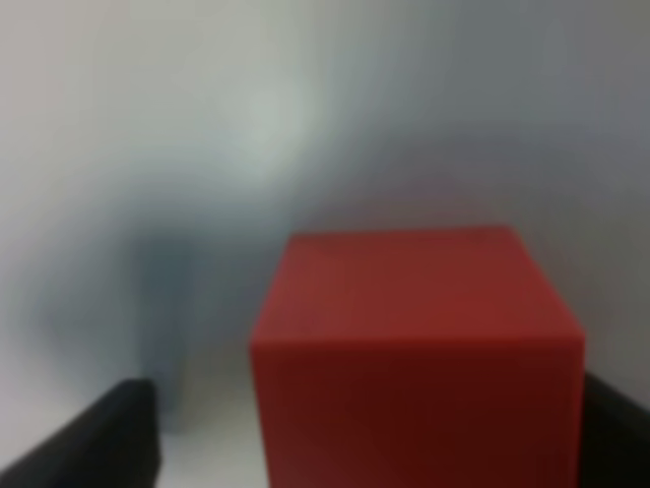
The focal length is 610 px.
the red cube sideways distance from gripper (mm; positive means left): -8
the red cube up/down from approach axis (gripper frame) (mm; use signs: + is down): -28
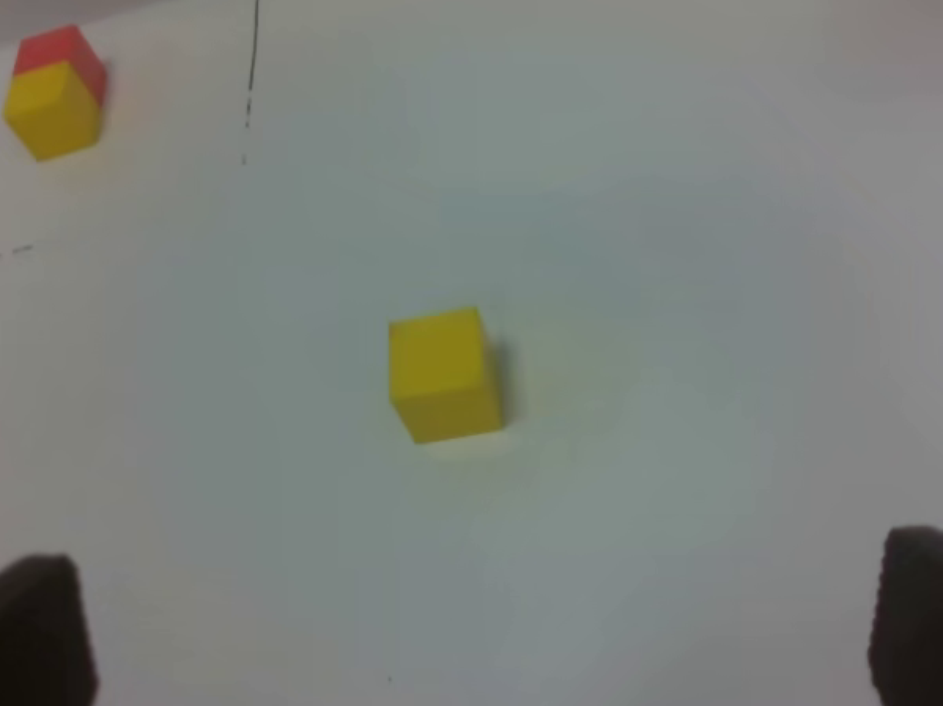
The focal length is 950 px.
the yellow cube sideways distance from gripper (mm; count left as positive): 1
